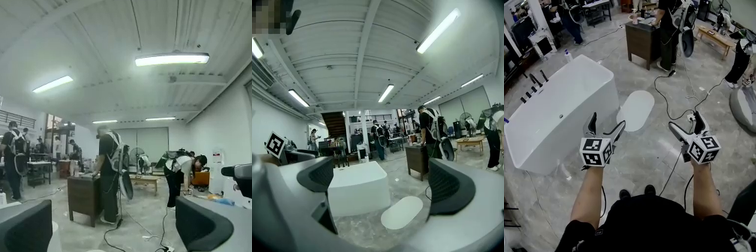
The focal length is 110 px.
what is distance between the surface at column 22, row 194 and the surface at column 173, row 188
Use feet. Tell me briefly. Around 11.5 feet.
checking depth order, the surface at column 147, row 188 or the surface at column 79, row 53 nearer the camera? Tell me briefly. Looks like the surface at column 79, row 53.
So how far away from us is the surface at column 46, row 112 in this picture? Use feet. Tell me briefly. That's 11.6 feet.
